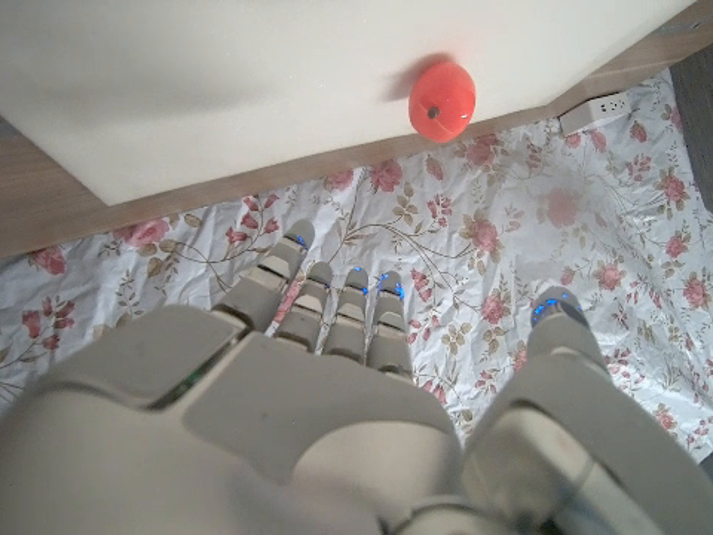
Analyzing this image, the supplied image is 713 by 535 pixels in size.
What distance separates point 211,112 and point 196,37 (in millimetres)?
66

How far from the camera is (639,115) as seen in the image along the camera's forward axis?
0.772m

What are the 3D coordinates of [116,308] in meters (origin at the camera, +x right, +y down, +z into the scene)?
(-0.307, 0.049, 0.443)

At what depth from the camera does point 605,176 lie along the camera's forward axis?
2.503 ft

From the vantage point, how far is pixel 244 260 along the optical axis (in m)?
0.494

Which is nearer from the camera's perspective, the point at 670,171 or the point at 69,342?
the point at 69,342

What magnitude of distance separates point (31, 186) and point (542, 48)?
46.1 cm

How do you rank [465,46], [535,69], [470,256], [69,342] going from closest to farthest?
1. [465,46]
2. [535,69]
3. [69,342]
4. [470,256]

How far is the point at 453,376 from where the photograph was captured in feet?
1.861

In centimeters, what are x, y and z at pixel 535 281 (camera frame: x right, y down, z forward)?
(34.2, 2.5, 61.5)

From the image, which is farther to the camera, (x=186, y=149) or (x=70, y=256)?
(x=70, y=256)

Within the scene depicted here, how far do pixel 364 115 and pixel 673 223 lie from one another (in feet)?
2.964

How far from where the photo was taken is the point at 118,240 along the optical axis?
0.445 m

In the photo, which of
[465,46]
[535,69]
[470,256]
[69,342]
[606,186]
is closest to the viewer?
[465,46]

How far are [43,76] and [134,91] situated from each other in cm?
3.8

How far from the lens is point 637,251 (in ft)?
2.427

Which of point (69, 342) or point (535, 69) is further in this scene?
point (69, 342)

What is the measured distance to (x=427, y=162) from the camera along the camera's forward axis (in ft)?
1.969

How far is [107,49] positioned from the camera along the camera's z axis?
0.541ft

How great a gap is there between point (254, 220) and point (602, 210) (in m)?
0.740

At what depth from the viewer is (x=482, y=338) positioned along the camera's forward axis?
585mm

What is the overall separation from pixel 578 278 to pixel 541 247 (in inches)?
4.08

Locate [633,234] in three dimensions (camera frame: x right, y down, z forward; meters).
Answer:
(0.664, -0.073, 0.764)
